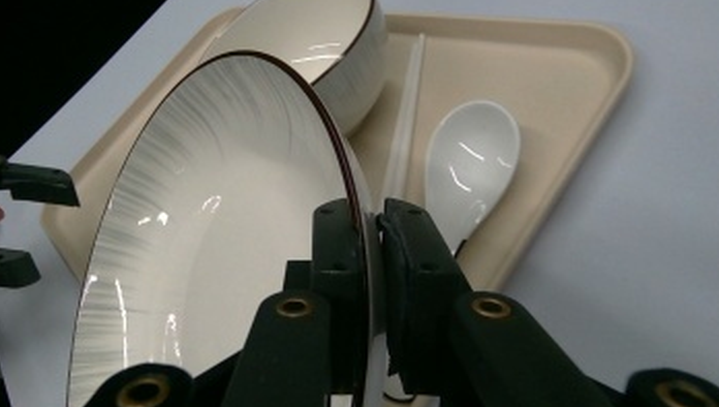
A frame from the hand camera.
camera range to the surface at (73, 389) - 7.0 in
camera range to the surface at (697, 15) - 8.7 in
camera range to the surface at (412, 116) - 10.1 in
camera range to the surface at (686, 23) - 8.7 in
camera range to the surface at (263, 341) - 2.4 in
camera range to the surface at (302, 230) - 6.5 in
